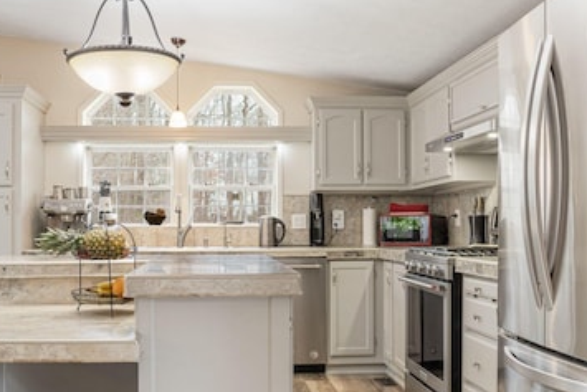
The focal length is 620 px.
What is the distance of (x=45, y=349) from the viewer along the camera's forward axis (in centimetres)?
200

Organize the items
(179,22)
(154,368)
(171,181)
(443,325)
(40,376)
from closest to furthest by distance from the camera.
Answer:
1. (154,368)
2. (40,376)
3. (443,325)
4. (179,22)
5. (171,181)

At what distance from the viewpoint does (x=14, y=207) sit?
4.61 metres

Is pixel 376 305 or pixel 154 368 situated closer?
pixel 154 368

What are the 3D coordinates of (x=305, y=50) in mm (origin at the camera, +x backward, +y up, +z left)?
(-4814, 1102, -77)

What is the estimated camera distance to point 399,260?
4.40m

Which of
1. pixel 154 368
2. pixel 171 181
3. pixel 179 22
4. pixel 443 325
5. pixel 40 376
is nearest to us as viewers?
pixel 154 368

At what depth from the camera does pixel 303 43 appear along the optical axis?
4.66 metres

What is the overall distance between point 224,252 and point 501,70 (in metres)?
2.92

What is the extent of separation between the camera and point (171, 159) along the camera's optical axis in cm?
554

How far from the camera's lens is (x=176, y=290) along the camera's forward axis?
2164 millimetres

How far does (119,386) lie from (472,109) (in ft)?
8.56

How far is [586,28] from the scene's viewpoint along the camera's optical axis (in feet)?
6.18

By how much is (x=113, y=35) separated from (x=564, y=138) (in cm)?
402

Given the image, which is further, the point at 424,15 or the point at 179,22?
the point at 179,22

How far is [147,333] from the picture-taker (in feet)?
7.14

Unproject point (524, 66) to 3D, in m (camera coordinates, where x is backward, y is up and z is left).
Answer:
(-2.18, 0.43, -0.77)

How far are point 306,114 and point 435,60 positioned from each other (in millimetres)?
1330

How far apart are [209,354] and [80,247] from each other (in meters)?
0.77

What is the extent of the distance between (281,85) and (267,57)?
0.51 m

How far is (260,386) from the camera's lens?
87.6 inches

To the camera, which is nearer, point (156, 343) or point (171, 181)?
point (156, 343)

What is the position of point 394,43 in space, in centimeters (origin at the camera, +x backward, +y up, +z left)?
(-437, 103, -68)
